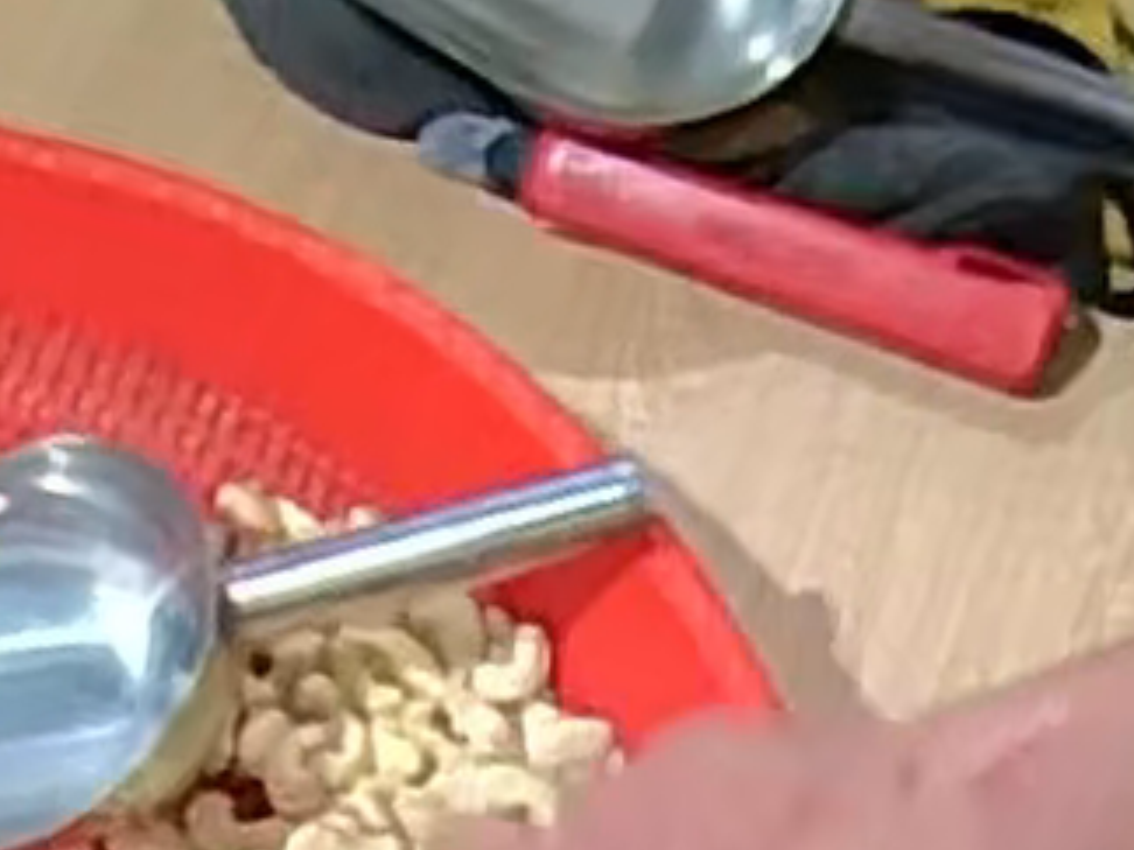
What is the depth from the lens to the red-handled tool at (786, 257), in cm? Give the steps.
Edges: (422, 162), (1066, 346)
Physical size across the view ≈ 18.0 cm
Apparent size = √((1066 - 422)² + (346 - 162)²) = 670 px
Focal length ≈ 2580 px
Distance from the camera = focal length · physical size / apparent size = 2580 · 18.0 / 670 = 69.3 cm
